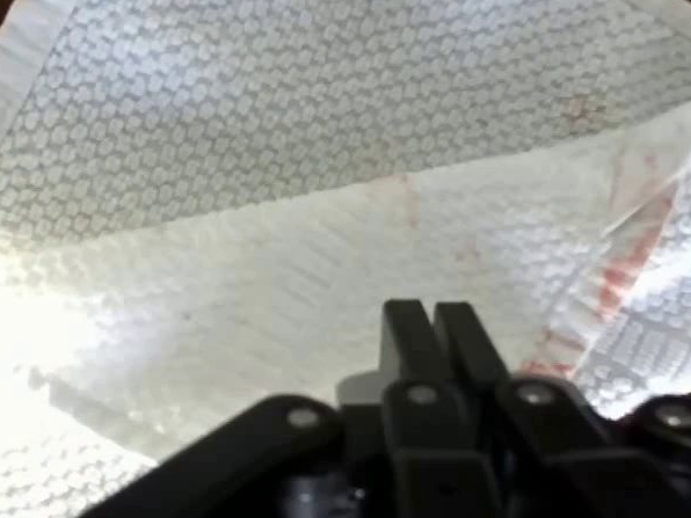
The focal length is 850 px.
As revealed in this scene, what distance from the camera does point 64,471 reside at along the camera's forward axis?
0.217m

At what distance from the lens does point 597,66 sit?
0.234 m

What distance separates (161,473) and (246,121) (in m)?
0.125

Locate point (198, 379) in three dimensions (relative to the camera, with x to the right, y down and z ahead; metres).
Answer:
(-0.039, 0.032, 0.220)

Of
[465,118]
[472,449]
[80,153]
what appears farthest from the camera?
[465,118]

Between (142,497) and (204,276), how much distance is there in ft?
0.392

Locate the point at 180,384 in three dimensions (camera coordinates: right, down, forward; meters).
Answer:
(-0.043, 0.033, 0.220)

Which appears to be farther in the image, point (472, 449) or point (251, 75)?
point (251, 75)

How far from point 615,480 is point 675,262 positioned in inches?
5.70

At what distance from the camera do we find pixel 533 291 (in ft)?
0.768

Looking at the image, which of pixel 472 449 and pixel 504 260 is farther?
pixel 504 260

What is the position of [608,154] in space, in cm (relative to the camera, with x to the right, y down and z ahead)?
(7.0, -2.8, 23.5)

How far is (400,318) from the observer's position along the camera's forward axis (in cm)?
16.0

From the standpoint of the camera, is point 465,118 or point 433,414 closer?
point 433,414

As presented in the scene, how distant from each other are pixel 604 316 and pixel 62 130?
150 millimetres

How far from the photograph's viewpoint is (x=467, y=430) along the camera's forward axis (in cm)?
12.0

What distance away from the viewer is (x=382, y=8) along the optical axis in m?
0.218

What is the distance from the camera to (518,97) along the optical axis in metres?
0.232

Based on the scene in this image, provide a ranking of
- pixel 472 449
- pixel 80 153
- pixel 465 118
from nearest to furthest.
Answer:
pixel 472 449 → pixel 80 153 → pixel 465 118

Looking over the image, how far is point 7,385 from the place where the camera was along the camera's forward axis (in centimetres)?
20.9

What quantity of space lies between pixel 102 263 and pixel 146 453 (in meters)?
0.052

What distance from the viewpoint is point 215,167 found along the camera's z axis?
0.216 meters

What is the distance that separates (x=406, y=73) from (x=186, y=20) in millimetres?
58
